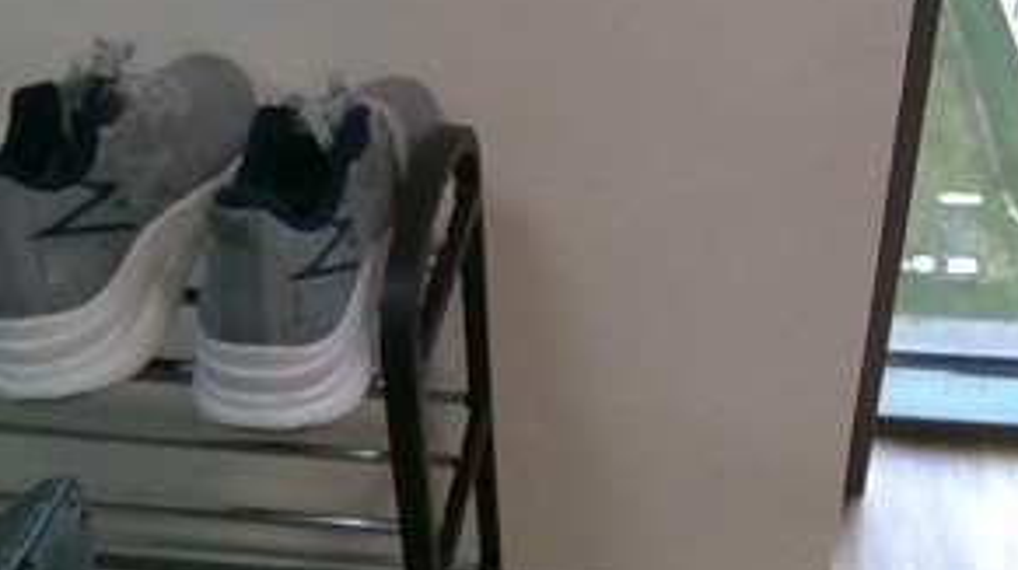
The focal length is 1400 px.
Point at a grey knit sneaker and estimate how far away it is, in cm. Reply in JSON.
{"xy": [85, 215], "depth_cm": 60.1}
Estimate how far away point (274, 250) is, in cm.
57.8
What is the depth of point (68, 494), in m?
0.10
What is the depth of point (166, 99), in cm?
64.7
